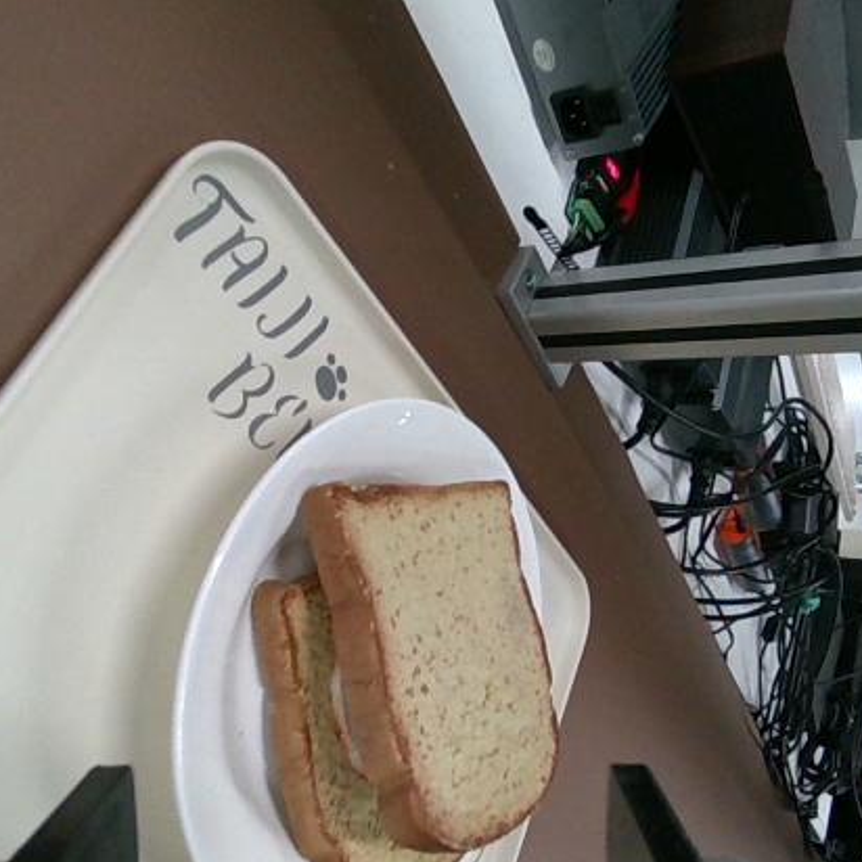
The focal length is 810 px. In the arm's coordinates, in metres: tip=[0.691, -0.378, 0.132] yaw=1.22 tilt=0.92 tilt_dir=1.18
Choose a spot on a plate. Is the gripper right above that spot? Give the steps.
Plate: at (214, 741)
Going straight down, the gripper lands at: (38, 653)
Gap right in the picture ≈ 0.057 m
Gap up in the picture ≈ -0.049 m
Picture right, in the arm's axes = (cos(yaw), sin(yaw)) = (cos(1.22), sin(1.22)) = (0.344, 0.939)
Picture up, in the arm's axes = (-sin(yaw), cos(yaw)) = (-0.939, 0.344)
Move = gap right * picture right + gap up * picture up = 0.057 * (0.344, 0.939) + (-0.049) * (-0.939, 0.344) = (0.066, 0.037) m
New position = tip + move = (0.691, -0.378) + (0.066, 0.037) = (0.757, -0.341) m
Length of the move = sqrt(0.066^2 + 0.037^2) = 0.076 m
Lined up (within 0.02 m)? 0.076 >= 0.02, so no
